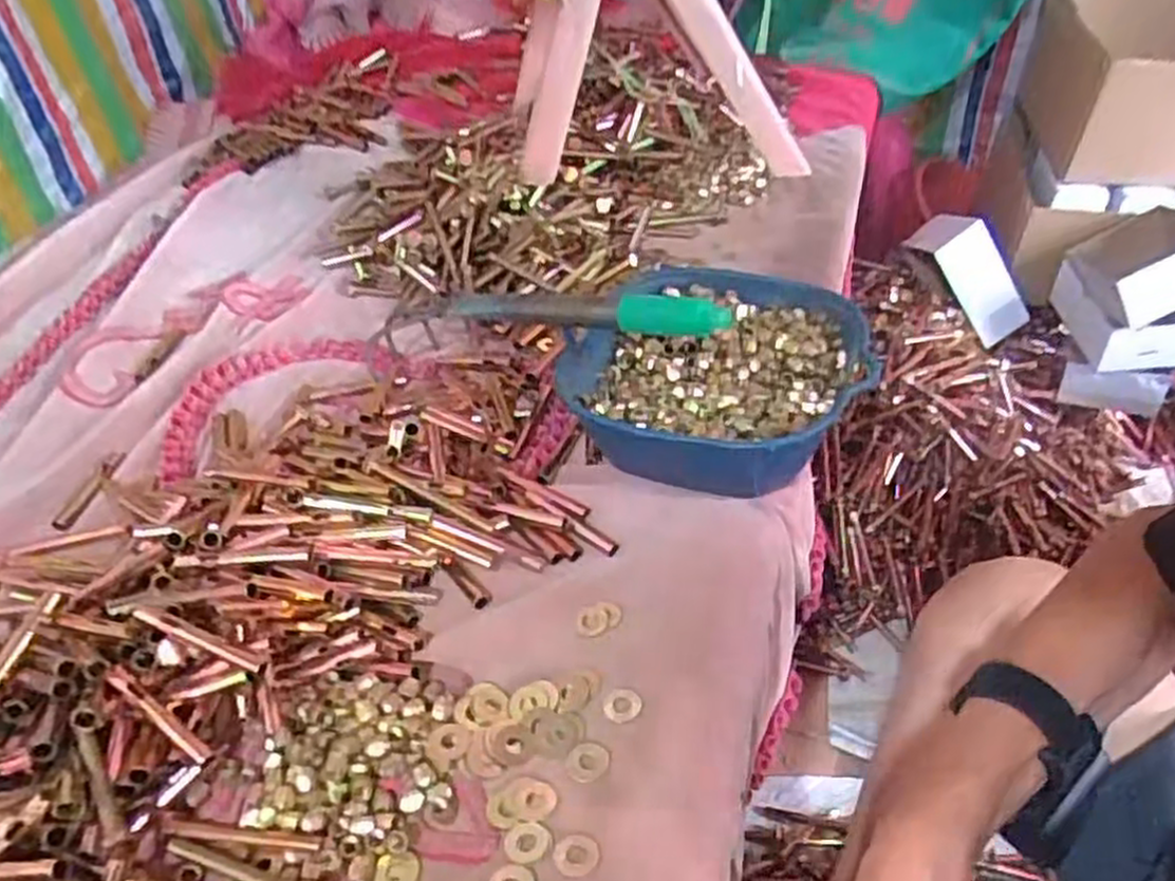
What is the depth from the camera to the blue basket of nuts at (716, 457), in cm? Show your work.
Edges: (555, 377), (880, 377)
True size across the line of sight: about 26.4 cm
Apparent size = 880 - 555 = 325 px
Focal length: about 830 px
Depth = focal length * true size / apparent size = 830 * 26.4 / 325 = 67.4 cm
